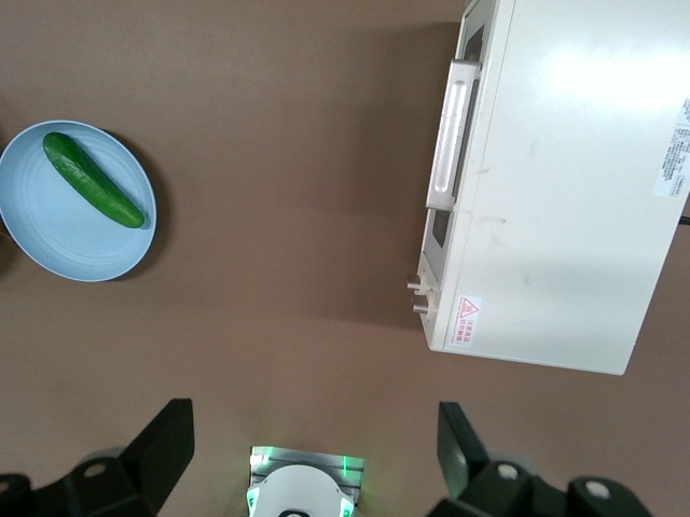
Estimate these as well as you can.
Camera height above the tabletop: 58.9 cm
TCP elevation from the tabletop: 45.6 cm
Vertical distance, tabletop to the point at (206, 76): 0.0 cm
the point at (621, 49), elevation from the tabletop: 20.9 cm
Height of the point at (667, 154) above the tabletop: 20.9 cm
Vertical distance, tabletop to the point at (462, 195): 20.6 cm
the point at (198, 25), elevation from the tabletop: 0.0 cm
